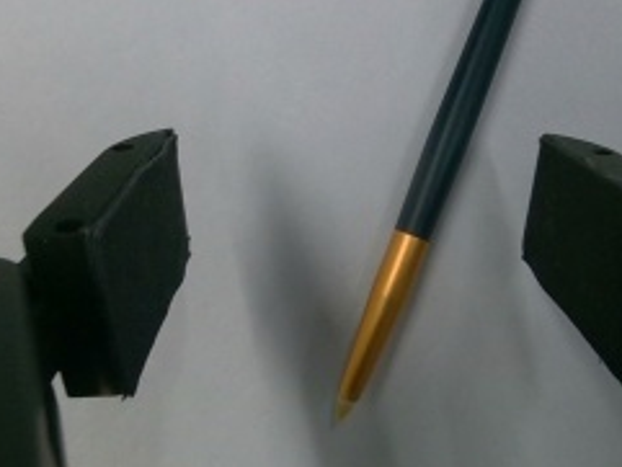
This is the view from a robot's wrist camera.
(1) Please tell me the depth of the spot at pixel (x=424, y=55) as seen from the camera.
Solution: The picture puts the spot at pixel (x=424, y=55) at a depth of 12 centimeters.
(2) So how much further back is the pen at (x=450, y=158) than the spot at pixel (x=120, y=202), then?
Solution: The additional distance from the camera to the pen at (x=450, y=158), beyond the spot at pixel (x=120, y=202), is 3 centimeters.
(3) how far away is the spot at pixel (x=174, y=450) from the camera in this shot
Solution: The spot at pixel (x=174, y=450) sits 13 centimeters from the camera.
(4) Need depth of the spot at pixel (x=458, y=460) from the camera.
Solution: The spot at pixel (x=458, y=460) is at a depth of 12 centimeters.
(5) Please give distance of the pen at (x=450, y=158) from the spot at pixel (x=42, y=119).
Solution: The direct distance between the pen at (x=450, y=158) and the spot at pixel (x=42, y=119) works out to 10 centimeters.
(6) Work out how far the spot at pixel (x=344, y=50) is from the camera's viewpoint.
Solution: The spot at pixel (x=344, y=50) appears at a camera distance of 12 centimeters.
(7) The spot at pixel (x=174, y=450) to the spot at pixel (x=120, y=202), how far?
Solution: The estimated distance from the spot at pixel (x=120, y=202) to the spot at pixel (x=174, y=450) is 7 centimeters.
